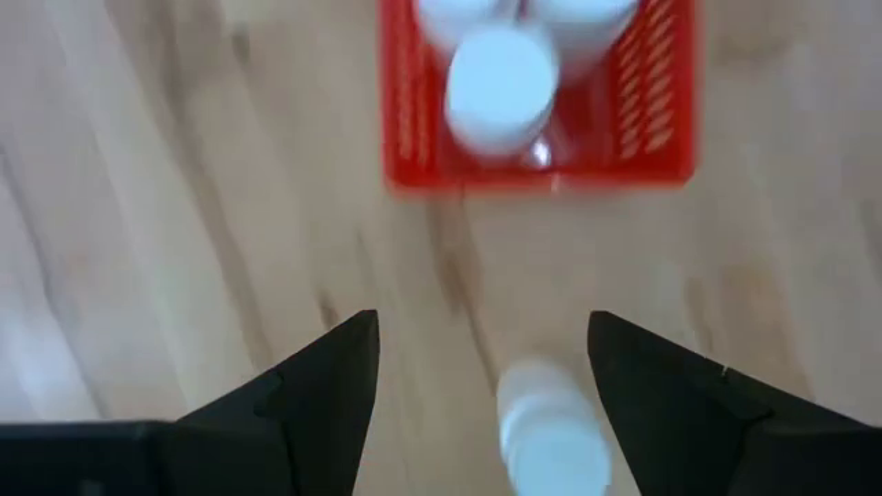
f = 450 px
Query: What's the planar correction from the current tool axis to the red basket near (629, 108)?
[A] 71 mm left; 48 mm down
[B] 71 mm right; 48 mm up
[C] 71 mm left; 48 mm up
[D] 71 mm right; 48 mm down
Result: B
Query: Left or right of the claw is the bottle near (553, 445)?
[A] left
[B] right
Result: B
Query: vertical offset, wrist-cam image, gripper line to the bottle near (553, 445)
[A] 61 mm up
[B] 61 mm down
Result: B
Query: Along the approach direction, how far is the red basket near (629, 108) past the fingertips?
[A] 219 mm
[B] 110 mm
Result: B
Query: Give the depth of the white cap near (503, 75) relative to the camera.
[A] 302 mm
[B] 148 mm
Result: B
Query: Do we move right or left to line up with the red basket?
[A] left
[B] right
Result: B
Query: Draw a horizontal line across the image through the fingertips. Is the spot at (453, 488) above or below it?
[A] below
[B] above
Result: A
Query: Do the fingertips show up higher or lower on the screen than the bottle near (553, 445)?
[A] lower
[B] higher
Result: B
